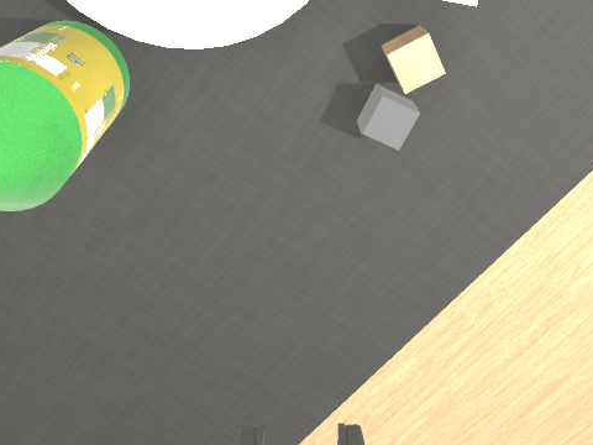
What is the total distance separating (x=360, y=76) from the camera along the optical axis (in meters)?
0.360

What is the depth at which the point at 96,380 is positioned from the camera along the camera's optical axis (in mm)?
462

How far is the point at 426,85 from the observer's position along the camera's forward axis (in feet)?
1.193

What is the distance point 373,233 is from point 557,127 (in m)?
0.131

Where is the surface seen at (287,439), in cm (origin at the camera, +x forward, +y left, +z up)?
(49.4, 0.7, -17.3)

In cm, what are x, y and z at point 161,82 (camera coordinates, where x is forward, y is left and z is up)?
(36.1, 7.8, 8.1)

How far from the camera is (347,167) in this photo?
38.7 centimetres

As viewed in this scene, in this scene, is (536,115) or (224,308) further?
(224,308)

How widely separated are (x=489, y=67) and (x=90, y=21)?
0.228 meters

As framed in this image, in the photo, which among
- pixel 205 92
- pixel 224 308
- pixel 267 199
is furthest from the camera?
pixel 224 308

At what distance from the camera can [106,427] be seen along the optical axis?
1.589 ft

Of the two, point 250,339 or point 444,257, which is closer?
point 444,257

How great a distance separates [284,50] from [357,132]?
0.066m

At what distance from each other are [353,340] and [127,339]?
0.162 metres

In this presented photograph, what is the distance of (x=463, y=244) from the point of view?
1.358 feet

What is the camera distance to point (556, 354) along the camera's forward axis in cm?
158.4

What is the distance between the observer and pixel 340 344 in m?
0.451
